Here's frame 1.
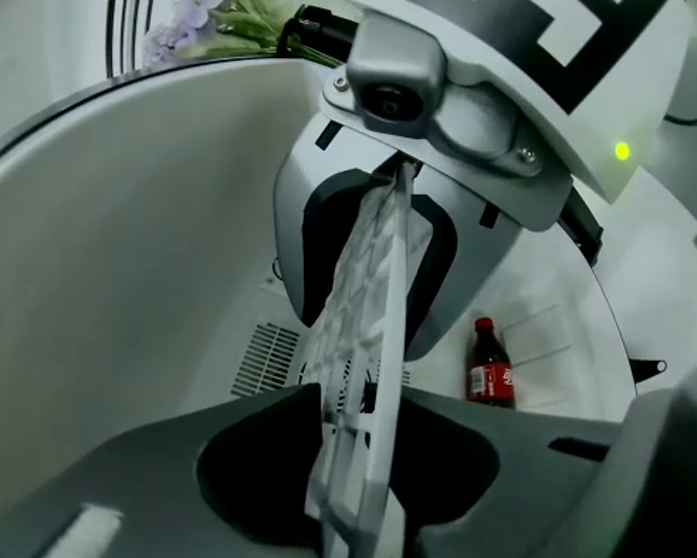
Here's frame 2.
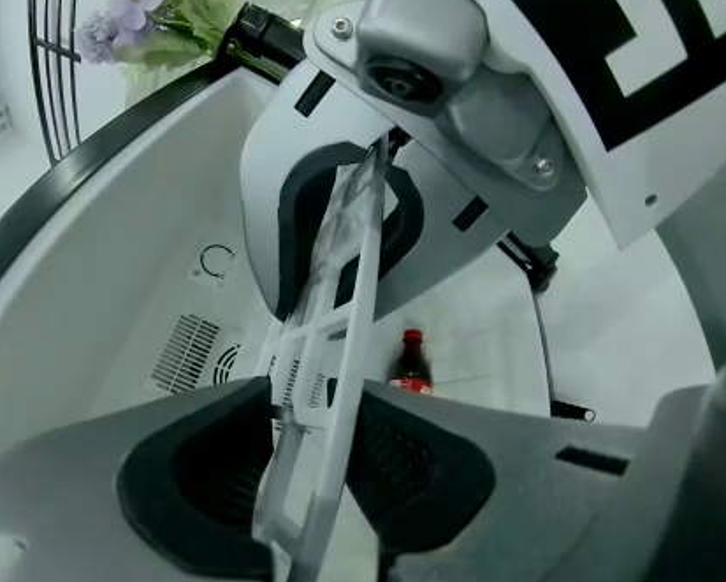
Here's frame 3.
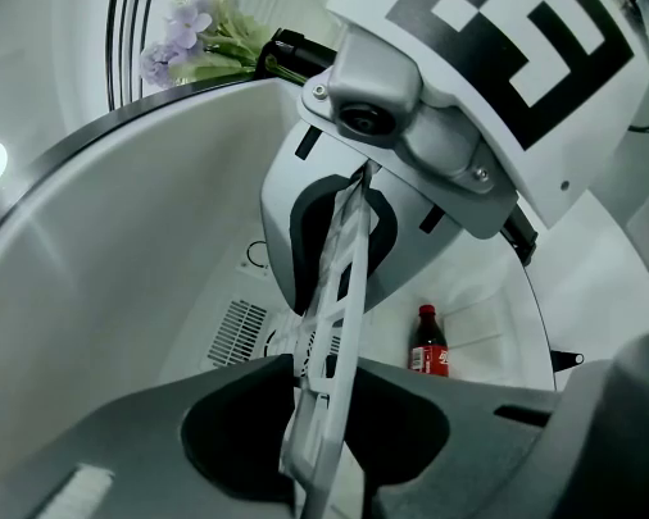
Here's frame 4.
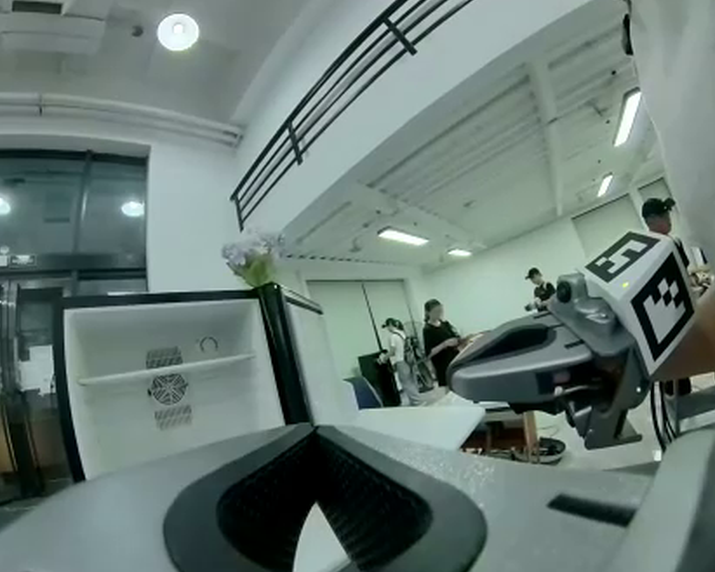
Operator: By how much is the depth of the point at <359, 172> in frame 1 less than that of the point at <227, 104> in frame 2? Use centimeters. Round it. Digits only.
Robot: 6
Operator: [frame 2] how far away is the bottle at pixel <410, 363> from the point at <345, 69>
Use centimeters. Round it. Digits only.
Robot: 38
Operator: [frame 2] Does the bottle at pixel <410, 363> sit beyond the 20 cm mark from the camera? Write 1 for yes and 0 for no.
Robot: 1
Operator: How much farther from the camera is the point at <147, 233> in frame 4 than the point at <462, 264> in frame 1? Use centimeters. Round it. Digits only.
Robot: 262
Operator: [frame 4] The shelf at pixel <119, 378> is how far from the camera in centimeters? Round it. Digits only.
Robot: 34
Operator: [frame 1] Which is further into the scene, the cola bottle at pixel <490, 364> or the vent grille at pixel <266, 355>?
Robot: cola bottle
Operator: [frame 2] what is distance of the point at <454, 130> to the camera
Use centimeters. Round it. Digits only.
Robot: 8
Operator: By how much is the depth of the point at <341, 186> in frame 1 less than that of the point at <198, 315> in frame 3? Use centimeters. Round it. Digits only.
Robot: 10
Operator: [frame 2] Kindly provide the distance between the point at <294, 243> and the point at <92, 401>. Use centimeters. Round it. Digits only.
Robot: 26
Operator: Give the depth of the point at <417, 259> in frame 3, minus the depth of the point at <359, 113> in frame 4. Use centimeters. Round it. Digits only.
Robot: -208
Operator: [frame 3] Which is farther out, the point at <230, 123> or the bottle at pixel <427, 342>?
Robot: bottle at pixel <427, 342>
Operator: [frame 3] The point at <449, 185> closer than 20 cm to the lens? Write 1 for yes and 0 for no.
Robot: 1
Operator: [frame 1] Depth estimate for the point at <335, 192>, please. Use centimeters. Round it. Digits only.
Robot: 10
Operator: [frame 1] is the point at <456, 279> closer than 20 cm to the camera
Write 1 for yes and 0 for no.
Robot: 1
